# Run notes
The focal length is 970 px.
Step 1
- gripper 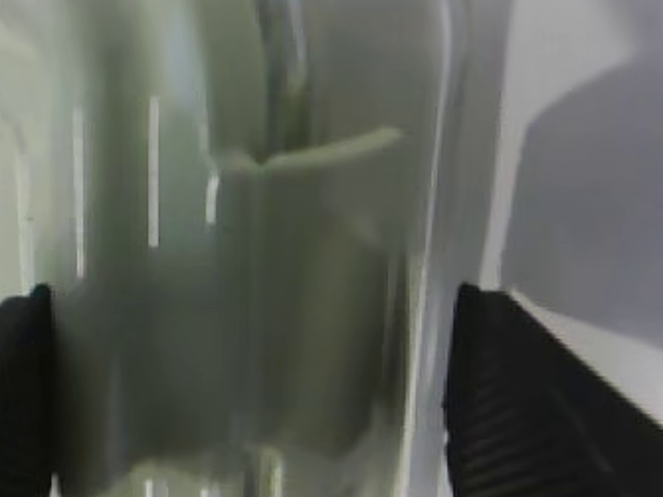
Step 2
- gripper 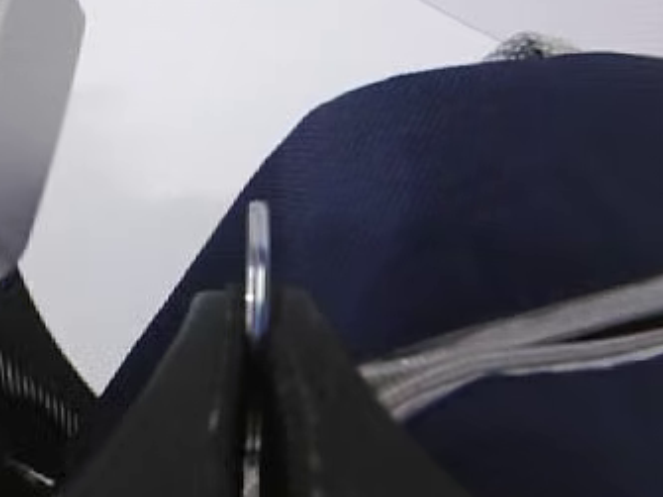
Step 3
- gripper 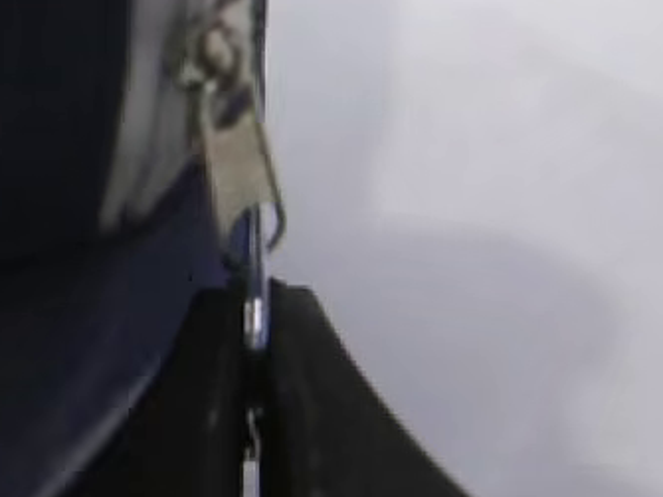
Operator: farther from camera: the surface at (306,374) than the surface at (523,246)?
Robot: No
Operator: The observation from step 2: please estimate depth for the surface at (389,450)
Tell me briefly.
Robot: About 8.4 cm.
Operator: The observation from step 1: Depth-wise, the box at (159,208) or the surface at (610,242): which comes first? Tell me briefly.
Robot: the box at (159,208)
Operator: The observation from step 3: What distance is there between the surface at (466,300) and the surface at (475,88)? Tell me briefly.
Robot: Just about 8.6 cm.
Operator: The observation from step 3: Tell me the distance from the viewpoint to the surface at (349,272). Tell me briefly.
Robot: 25.4 cm, roughly.
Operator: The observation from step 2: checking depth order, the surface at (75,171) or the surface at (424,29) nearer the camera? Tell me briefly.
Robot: That would be the surface at (75,171).
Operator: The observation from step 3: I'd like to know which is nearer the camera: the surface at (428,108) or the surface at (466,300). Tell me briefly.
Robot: It's the surface at (466,300).
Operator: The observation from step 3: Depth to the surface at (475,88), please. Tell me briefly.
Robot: Maybe 31.0 cm.
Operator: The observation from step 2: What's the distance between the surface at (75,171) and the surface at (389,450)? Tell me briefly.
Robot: 46.8 cm or so.
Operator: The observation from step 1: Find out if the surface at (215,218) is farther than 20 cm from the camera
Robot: No
